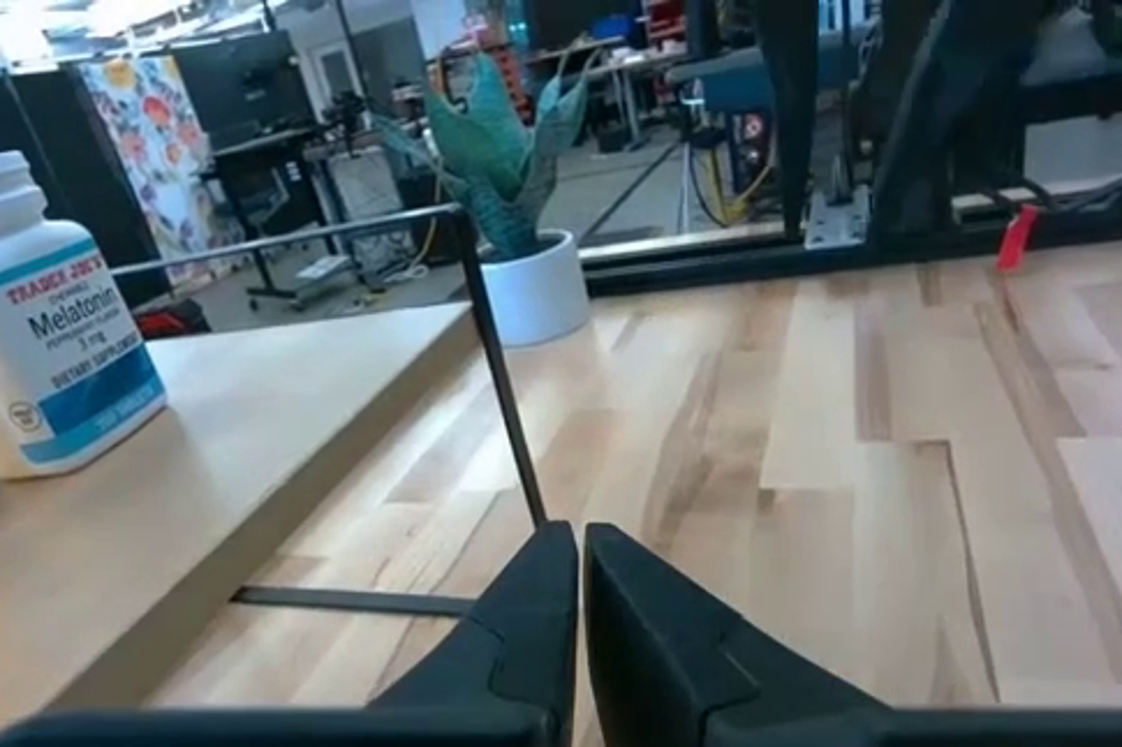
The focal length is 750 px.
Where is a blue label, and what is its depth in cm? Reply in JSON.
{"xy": [84, 412], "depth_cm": 21.2}
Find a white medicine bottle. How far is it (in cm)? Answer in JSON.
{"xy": [3, 299], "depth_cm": 19.2}
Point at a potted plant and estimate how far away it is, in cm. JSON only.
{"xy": [496, 158], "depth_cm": 59.0}
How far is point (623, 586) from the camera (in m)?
0.083
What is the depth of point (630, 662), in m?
0.077
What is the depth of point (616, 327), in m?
0.623
